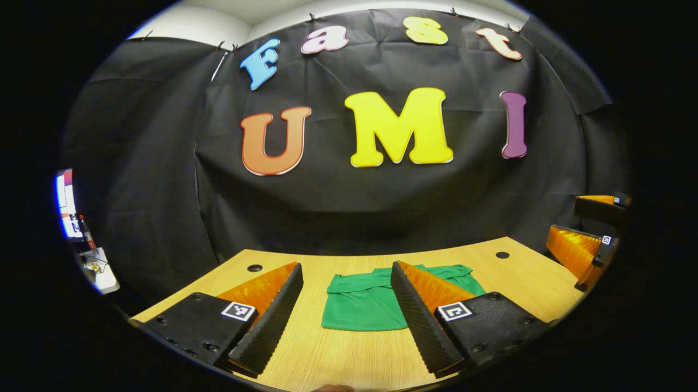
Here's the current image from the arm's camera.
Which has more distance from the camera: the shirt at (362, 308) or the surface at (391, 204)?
My answer is the surface at (391, 204).
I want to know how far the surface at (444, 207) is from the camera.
50 cm.
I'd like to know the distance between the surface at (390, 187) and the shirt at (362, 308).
Straight line: 39 cm.
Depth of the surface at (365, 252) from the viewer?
It's 58 cm away.
